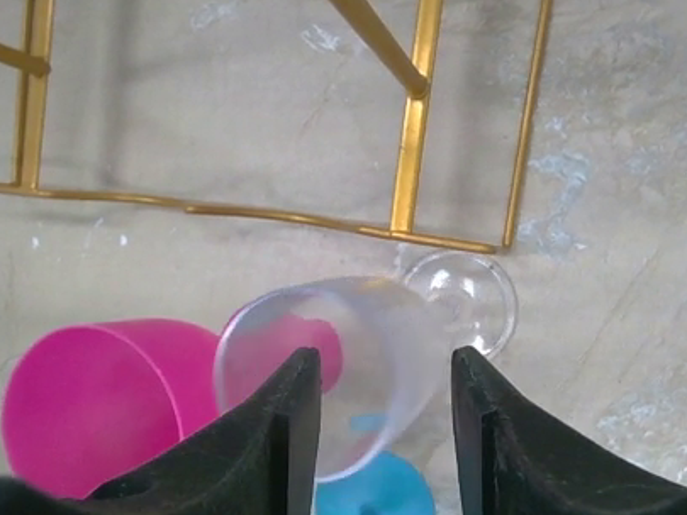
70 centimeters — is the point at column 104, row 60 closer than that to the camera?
Yep.
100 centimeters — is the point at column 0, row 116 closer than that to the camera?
Yep.
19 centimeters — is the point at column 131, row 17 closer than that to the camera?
Nope.
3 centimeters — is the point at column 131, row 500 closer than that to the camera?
Nope.
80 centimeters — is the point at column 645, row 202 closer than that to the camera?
Yep.
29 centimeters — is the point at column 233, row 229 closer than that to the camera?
Nope.
